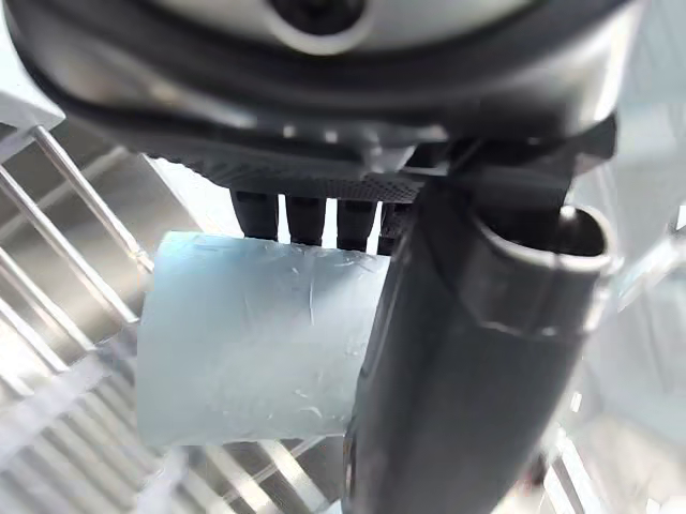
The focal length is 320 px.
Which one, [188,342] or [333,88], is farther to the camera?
[188,342]

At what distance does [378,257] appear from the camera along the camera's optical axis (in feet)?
0.37

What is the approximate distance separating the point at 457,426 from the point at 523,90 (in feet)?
0.19

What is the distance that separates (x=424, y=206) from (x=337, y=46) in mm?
29

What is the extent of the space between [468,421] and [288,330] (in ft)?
0.18

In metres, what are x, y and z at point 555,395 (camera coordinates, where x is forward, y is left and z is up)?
(0.058, -0.036, -0.023)

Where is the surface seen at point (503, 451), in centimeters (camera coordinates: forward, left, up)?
(6.3, -2.8, -3.5)

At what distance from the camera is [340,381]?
0.327 ft

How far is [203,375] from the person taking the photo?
3.66 inches

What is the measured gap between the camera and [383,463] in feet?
0.23

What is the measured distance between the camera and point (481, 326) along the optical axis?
54 millimetres

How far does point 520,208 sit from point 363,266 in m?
0.06

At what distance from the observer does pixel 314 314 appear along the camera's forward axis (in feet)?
0.32

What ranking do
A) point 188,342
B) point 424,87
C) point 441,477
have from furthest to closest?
1. point 188,342
2. point 441,477
3. point 424,87

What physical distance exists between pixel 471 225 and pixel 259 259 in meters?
0.07

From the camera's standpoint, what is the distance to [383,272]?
0.364ft

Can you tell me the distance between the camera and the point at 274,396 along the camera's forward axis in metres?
0.10

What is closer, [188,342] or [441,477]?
[441,477]

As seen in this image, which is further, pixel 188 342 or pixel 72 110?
pixel 188 342

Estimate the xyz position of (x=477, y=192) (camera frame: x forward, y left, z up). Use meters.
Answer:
(0.054, -0.020, 0.013)

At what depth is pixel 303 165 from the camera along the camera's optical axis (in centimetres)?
6.2

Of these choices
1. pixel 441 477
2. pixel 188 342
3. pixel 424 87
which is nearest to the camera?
pixel 424 87
